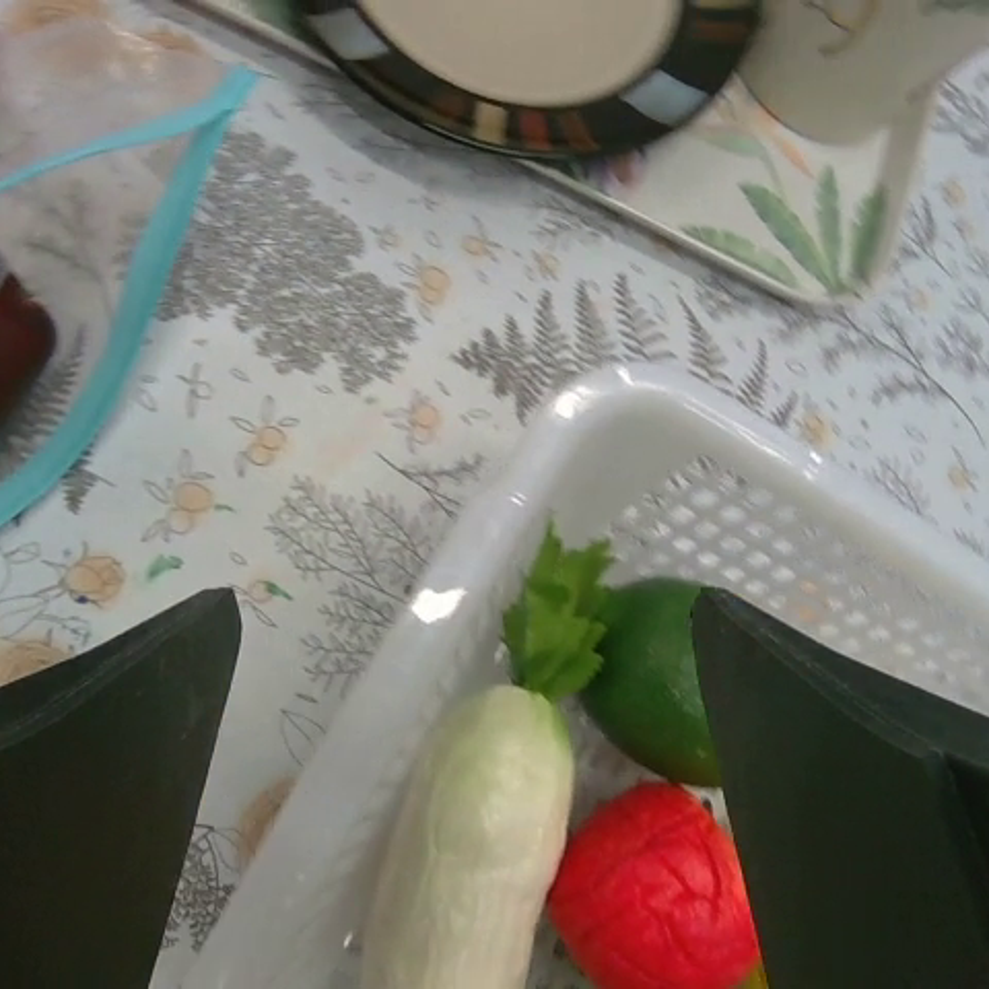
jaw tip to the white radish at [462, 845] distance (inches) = 4.7
